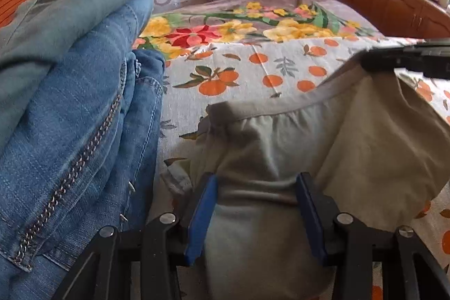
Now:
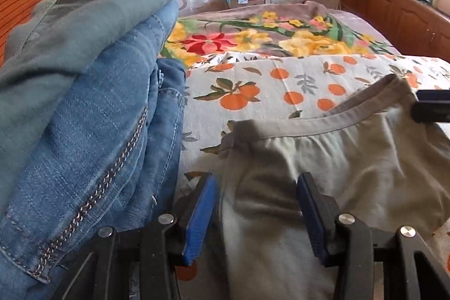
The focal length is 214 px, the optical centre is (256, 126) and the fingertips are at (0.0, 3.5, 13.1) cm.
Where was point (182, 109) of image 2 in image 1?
[159, 97]
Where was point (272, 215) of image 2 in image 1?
[251, 199]
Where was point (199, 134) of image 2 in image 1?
[178, 122]
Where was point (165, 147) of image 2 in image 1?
[141, 134]
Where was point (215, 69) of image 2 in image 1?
[194, 57]
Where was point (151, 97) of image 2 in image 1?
[128, 86]
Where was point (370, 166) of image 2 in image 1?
[350, 138]
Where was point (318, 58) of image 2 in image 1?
[298, 41]
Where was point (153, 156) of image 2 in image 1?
[130, 143]
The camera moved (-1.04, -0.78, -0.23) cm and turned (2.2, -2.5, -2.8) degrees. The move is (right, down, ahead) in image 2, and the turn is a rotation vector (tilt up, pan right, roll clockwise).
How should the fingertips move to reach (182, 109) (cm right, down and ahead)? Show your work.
In image 1: (159, 97)
Lens distortion: too large to triangulate
Estimated depth ≈ 17.0 cm
Right of the camera ≈ -6.2 cm
Down from the camera ≈ -1.4 cm
Offset = (right, down, depth) − fingertips = (-6.2, -1.4, 17.0) − (0.0, 3.5, 13.1) = (-6.2, -4.9, 3.9) cm
If I closed now, would that point be between the fingertips? no
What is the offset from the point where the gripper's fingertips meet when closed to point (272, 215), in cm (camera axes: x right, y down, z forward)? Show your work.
In image 1: (251, 199)
Lens distortion: too large to triangulate
Estimated depth ≈ 12.2 cm
Right of the camera ≈ 1.0 cm
Down from the camera ≈ 5.4 cm
Offset = (right, down, depth) − fingertips = (1.0, 5.4, 12.2) − (0.0, 3.5, 13.1) = (1.0, 1.9, -0.9) cm
If I closed now, would that point be between the fingertips? maybe
